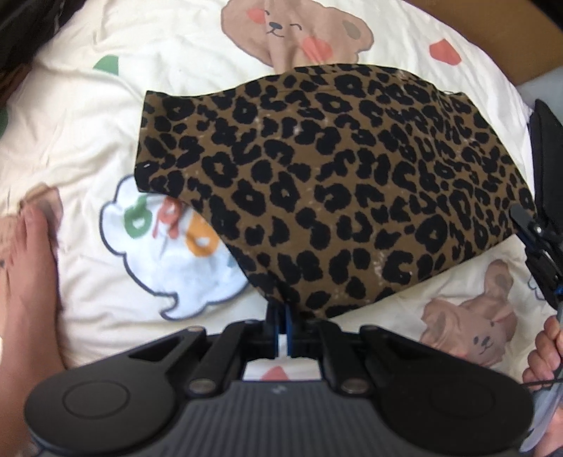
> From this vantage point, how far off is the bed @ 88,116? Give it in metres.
0.184 m.
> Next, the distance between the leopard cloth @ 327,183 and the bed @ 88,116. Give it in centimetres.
24.4 cm.
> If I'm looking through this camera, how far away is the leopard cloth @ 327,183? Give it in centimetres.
19.3 cm.
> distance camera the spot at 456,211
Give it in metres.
0.196 m.
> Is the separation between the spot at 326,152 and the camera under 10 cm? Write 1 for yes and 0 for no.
0
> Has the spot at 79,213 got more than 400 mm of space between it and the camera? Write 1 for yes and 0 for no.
0
